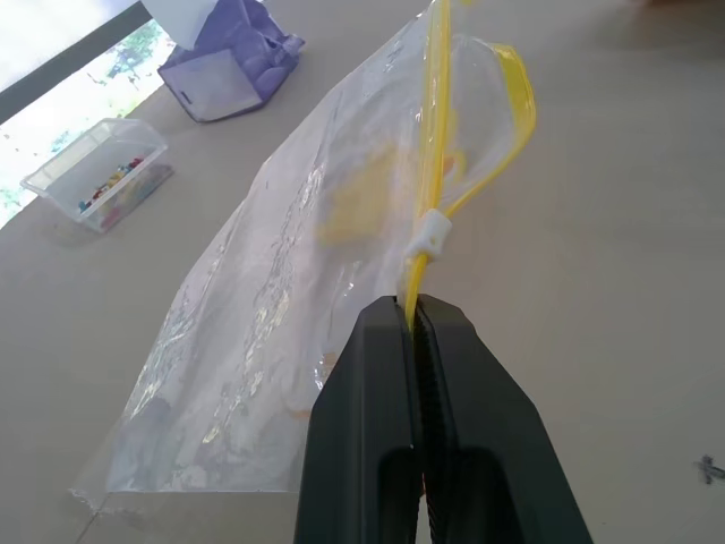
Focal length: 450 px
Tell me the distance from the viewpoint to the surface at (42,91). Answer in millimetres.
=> 645 mm
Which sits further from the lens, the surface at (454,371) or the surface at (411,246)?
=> The surface at (411,246)
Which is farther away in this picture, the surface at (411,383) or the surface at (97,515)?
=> The surface at (97,515)
